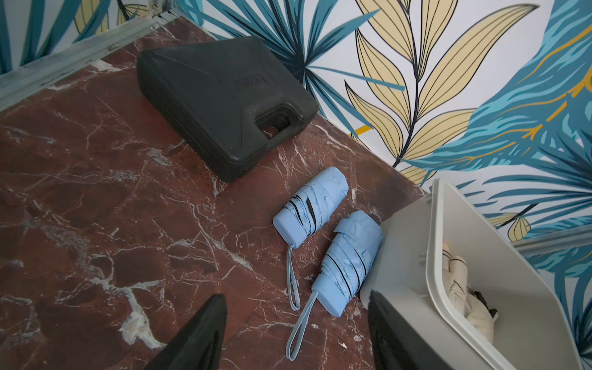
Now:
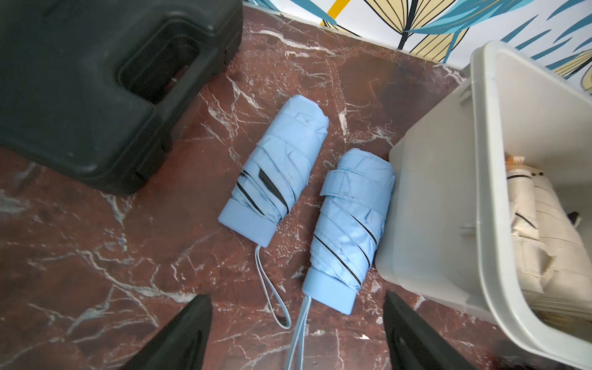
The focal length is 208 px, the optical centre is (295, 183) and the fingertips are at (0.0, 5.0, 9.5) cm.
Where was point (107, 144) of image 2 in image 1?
[247, 150]
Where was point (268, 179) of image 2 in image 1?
[311, 205]
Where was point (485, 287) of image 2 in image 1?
[428, 285]
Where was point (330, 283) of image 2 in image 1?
[333, 286]
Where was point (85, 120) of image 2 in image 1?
[240, 134]
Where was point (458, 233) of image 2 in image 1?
[418, 262]
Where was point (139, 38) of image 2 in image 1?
[269, 108]
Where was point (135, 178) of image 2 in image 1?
[239, 174]
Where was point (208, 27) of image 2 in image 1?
[300, 116]
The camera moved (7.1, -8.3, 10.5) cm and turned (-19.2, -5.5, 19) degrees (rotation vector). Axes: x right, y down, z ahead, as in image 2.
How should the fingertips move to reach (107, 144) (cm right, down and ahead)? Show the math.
Match in image 1: (247, 150)
Lens distortion: small
Corrected for the turn = (247, 150) rotated by (19.2, 5.5, -19) degrees = (243, 91)
Parallax in x = 243 − 107 = 136 px
Pixels from centre = 243 − 295 = -52 px
Depth = (focal length × move right − pixels from centre × move ahead) / parallax = (208 × 7.1 − (-52) × 10.5) / 136 = (1476.8 − (-546)) / 136 = 2022.8 / 136 = 14.9 cm
Right of the camera ≈ -13.6 cm
Down from the camera ≈ -2.6 cm
From the fingertips = (right, down, depth) − fingertips = (-13.6, -2.6, 14.9) − (0.0, 5.0, 9.5) = (-13.6, -7.6, 5.4) cm
Would closing now pinch that exact spot? no
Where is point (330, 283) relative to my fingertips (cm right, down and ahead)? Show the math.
Match in image 1: (333, 286)
Lens distortion: small
Corrected for the turn = (333, 286) rotated by (19.2, 5.5, -19) degrees = (368, 192)
Parallax in y = 192 − 283 = -91 px
Pixels from centre = 192 − 183 = 9 px
Depth = (focal length × move down − pixels from centre × move ahead) / parallax = (208 × (-8.3) − 9 × 10.5) / (-91) = (-1726.4 − 94.5) / (-91) = -1820.9 / (-91) = 20.0 cm
Right of the camera ≈ 3.4 cm
Down from the camera ≈ 9.0 cm
From the fingertips = (right, down, depth) − fingertips = (3.4, 9.0, 20.0) − (0.0, 5.0, 9.5) = (3.4, 4.0, 10.5) cm
Would closing now pinch that exact spot? no
